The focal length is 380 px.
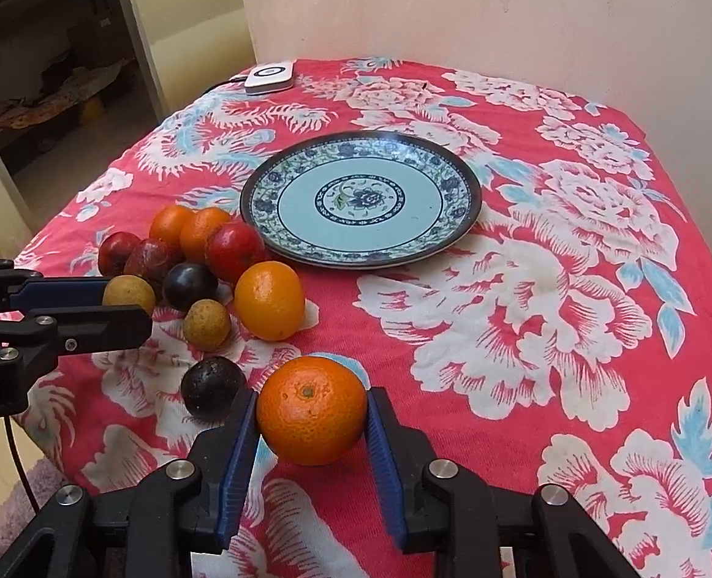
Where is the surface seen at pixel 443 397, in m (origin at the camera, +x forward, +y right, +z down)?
(0.147, 0.036, 0.044)

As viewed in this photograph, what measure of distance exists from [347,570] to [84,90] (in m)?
3.13

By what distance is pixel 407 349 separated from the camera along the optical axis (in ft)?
0.54

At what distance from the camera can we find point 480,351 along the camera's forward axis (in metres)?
0.16

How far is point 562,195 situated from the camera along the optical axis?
239 mm

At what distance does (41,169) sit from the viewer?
1.73 meters

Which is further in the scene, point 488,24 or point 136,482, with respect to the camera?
point 488,24

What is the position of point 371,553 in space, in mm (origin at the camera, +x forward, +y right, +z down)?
(105, 8, 89)

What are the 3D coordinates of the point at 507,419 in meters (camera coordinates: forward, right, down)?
(0.139, 0.063, 0.052)

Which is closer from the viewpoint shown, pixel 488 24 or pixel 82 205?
pixel 82 205

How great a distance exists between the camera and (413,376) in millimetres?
155

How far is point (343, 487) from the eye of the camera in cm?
12.2

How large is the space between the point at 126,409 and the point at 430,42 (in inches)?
20.51

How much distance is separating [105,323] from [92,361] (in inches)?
2.54

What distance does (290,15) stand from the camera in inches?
17.32

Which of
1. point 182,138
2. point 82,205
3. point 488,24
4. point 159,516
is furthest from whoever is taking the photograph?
point 488,24

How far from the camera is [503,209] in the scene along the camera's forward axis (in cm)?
22.9

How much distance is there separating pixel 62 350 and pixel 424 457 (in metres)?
0.12

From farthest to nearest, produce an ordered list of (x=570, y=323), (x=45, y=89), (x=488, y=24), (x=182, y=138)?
(x=45, y=89) > (x=488, y=24) > (x=182, y=138) > (x=570, y=323)

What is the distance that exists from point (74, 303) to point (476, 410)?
18.5 cm

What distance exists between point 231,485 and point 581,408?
0.14 meters

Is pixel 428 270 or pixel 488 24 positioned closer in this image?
pixel 428 270

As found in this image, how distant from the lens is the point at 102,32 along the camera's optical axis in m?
1.95
